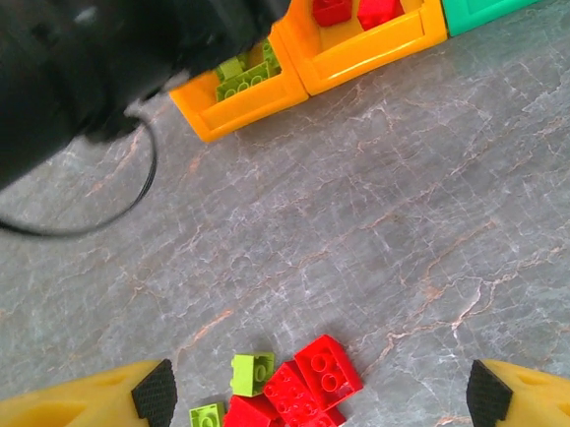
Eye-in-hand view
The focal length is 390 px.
Reading the image from its top edge downward, does the red lego at (375, 15) come before the red block at (252, 423)? Yes
If a grasp were aimed at the exact centre of this view, on which side of the red lego at (375, 15) would the gripper close, right or left? Left
Gripper yanks the red block at (252, 423) sideways, camera view: which way does it go, right or left? Right
In a mirrored copy of this image, which would be further left, the red lego at (375, 15) or the red block at (252, 423)? The red lego
If the picture loses rows of pixels from its bottom, does the red lego at (375, 15) outlast the red block at (252, 423)? Yes
